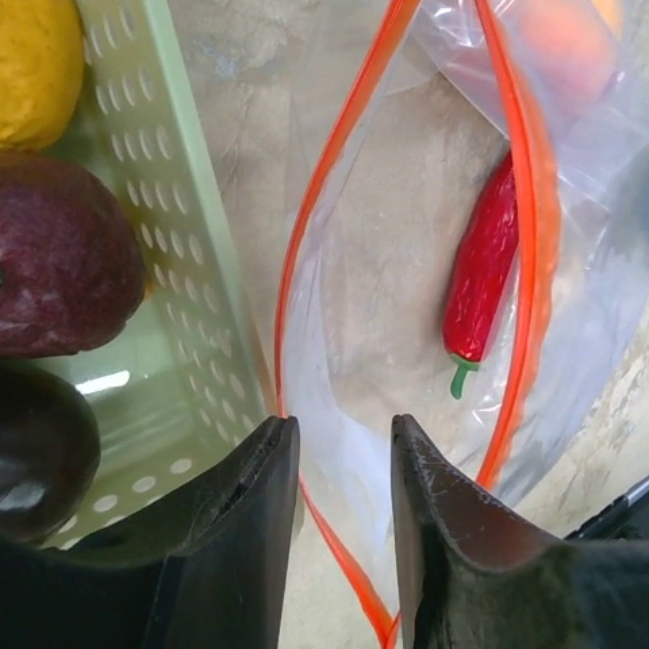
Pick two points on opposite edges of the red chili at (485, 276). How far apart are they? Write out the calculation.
True size ≈ 2.9 cm
Opposite edges: (453, 267), (506, 283)
Size in the image = √((506 − 453)² + (283 − 267)²) = 55 px
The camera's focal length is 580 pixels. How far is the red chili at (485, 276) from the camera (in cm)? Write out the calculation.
Distance = focal length × true size / size in the image = 580 × 2.9 / 55 = 30.6 cm
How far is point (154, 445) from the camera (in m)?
0.237
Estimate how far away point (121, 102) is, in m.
0.171
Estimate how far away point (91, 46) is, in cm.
17.4
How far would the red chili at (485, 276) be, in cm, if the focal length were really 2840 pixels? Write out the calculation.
Distance = focal length × true size / size in the image = 2840 × 2.9 / 55 = 149.7 cm
